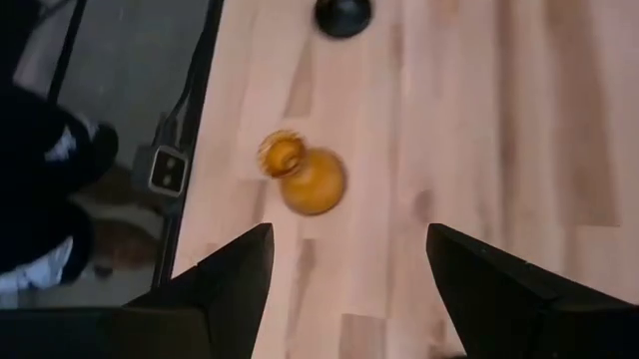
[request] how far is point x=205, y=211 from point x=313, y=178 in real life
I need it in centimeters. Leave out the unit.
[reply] 14.7
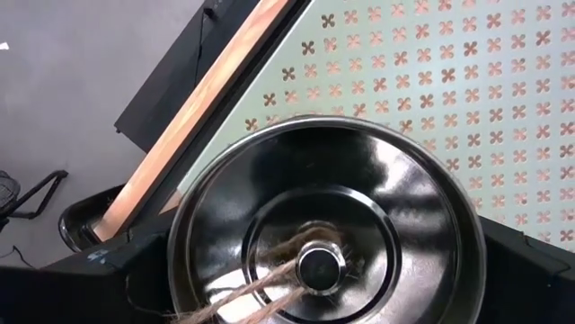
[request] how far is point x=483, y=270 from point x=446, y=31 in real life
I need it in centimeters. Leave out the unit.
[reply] 11.8
